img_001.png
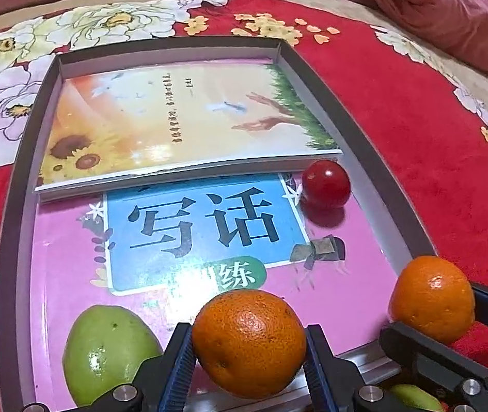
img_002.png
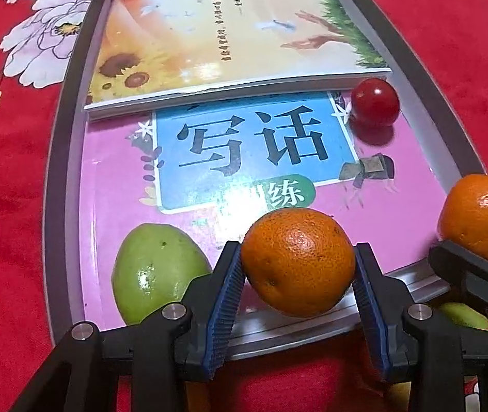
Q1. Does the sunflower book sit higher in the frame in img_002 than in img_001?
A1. yes

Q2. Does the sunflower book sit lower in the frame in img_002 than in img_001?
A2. no

